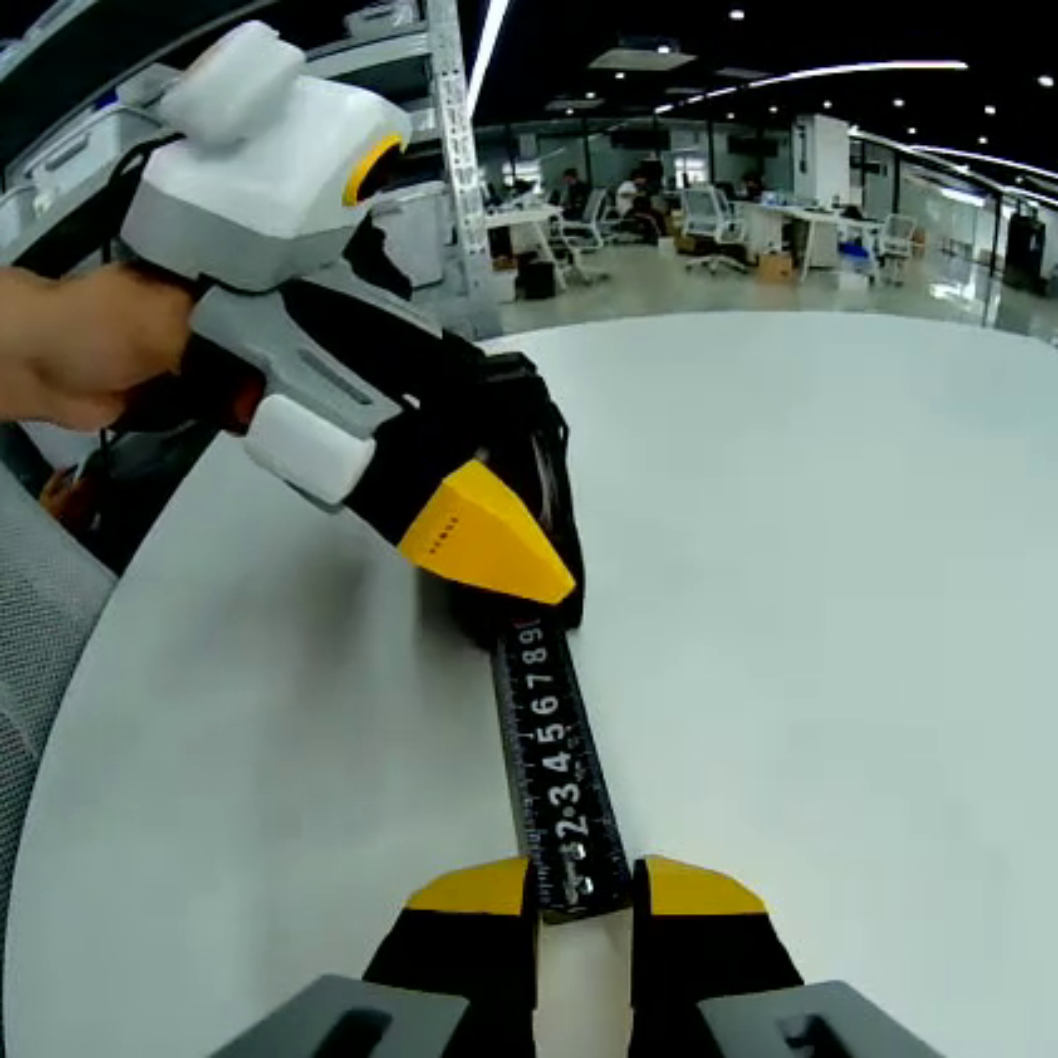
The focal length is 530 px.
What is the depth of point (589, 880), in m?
0.105
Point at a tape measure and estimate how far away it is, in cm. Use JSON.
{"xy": [551, 760], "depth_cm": 12.7}
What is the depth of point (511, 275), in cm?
343.1
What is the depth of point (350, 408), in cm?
12.2
